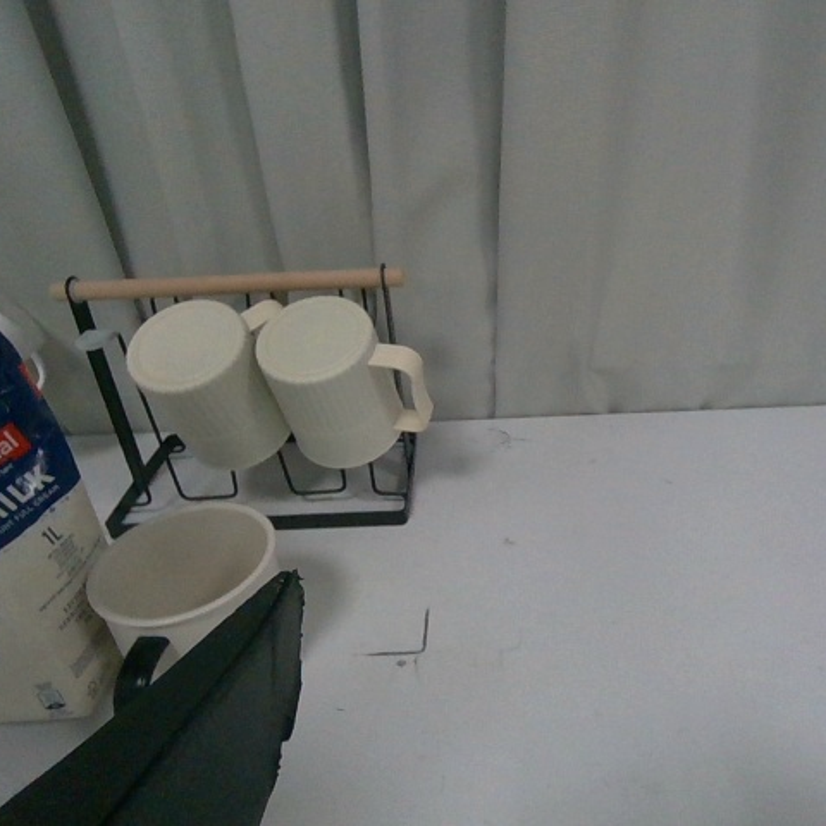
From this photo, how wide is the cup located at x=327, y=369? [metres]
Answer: 0.083 metres
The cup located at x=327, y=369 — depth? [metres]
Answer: 0.413 metres
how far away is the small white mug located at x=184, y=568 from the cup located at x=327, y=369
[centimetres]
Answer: 14.7 centimetres
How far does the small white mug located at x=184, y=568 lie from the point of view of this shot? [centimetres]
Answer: 40.7 centimetres
